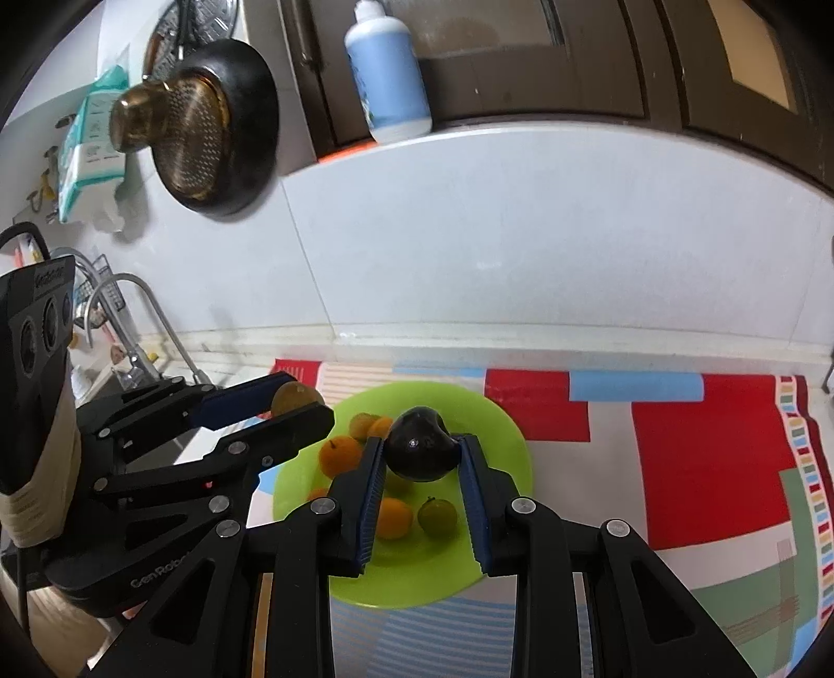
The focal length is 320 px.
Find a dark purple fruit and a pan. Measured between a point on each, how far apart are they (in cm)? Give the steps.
Dark purple fruit: pixel (422, 451), depth ≈ 11.0 cm
Pan: pixel (219, 131), depth ≈ 20.0 cm
Gap in the image plane ≈ 31.4 cm
Depth gap = 20.0 − 11.0 = 9.0 cm
Distance = √(gap in the image plane² + depth gap²) = √(31.4² + 9.0²) = 32.7 cm
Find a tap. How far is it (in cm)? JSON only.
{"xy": [164, 318], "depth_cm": 33.5}
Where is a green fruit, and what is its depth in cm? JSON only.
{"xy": [437, 517], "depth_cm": 20.2}
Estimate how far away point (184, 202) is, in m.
0.274
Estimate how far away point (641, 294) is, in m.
0.243
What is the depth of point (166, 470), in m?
0.082
